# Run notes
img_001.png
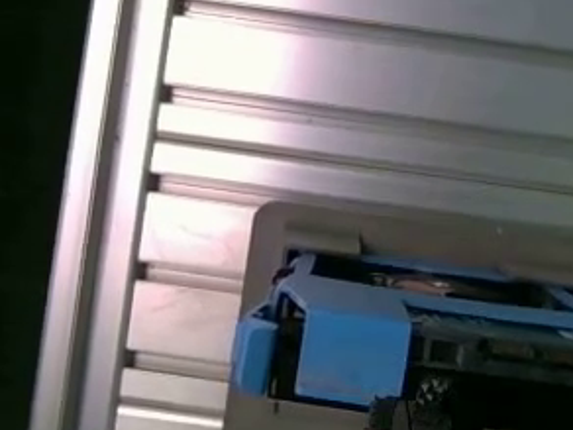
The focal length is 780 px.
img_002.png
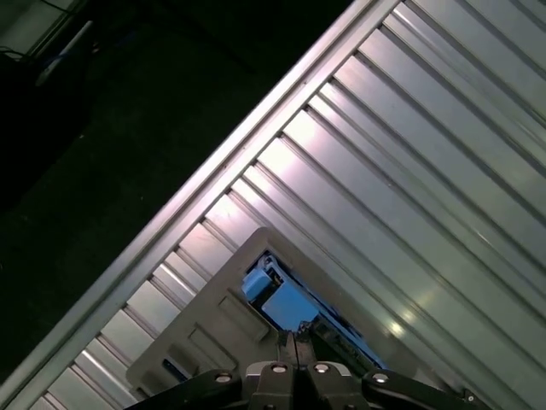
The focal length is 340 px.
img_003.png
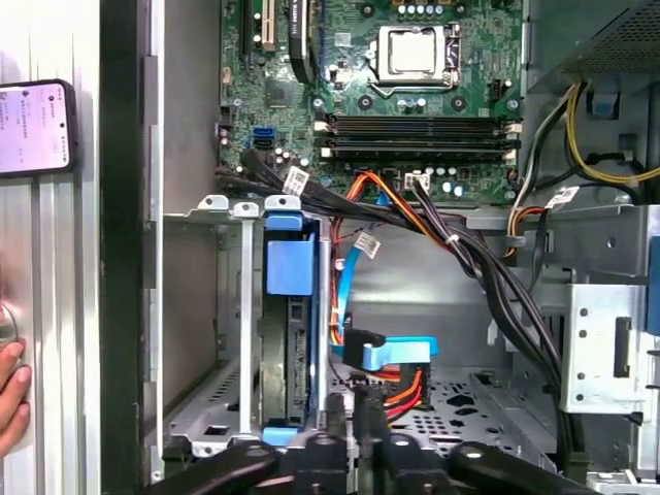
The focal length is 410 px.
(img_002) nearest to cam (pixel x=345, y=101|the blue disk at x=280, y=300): The blue disk at x=280, y=300
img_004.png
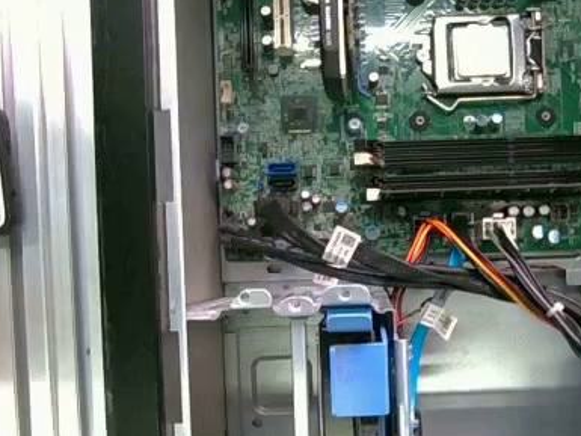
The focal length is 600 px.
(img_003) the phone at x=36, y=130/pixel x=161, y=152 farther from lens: The phone at x=36, y=130
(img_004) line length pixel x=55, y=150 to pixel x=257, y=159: 13.2 cm
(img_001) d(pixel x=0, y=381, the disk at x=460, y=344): 113.3 cm
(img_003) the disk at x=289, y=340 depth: 20.5 cm
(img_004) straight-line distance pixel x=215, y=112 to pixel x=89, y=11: 15.8 cm
